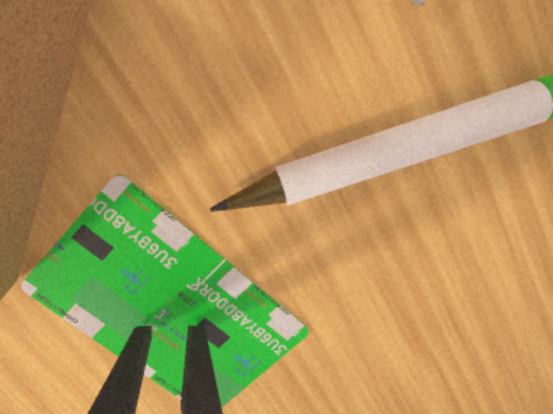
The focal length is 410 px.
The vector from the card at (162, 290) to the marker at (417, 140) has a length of 8.9 centimetres.
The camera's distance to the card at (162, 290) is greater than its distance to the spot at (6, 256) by 2.9 centimetres.
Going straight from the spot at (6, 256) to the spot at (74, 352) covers 5.1 centimetres.
